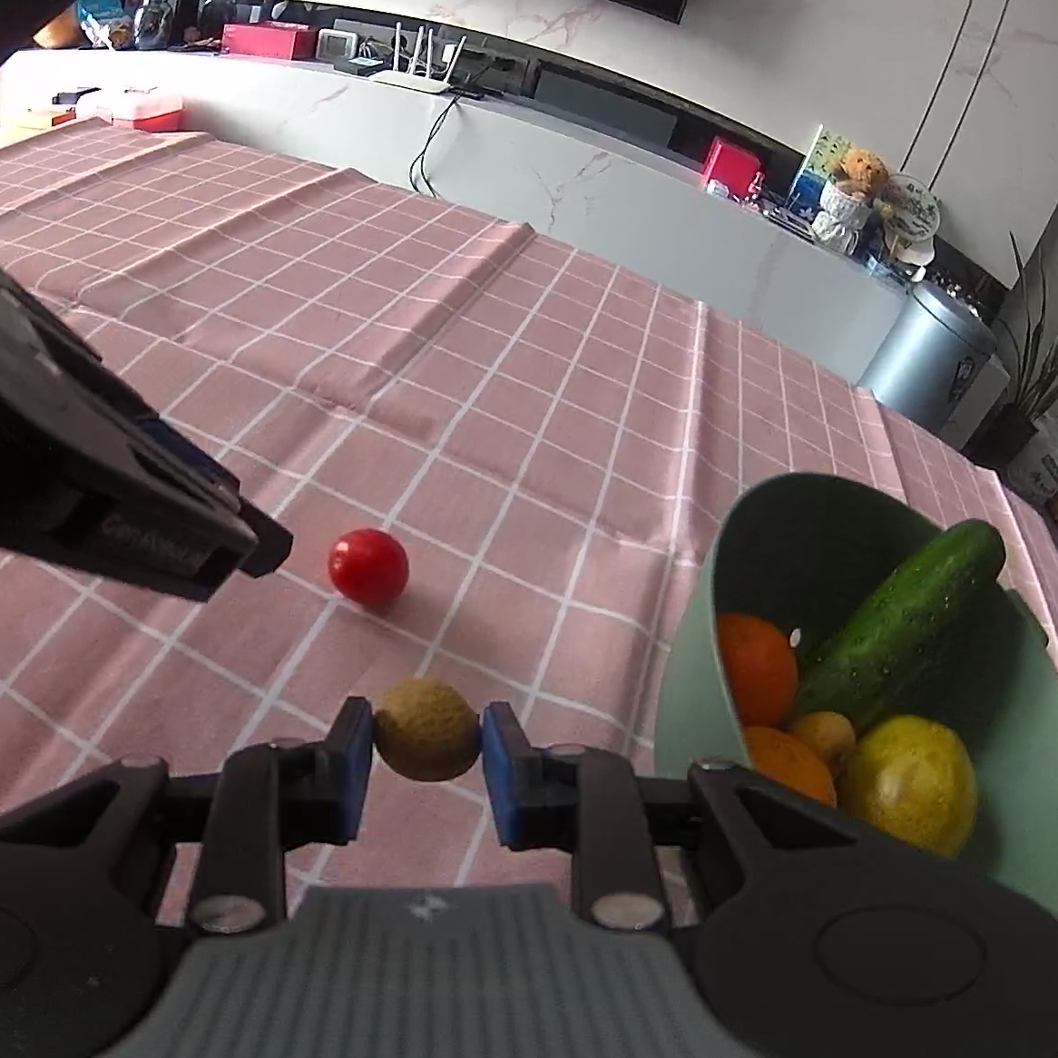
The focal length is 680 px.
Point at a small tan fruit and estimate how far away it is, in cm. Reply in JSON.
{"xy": [425, 741], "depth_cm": 13.9}
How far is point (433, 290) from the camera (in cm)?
41.7
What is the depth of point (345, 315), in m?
0.376
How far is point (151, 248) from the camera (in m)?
0.393
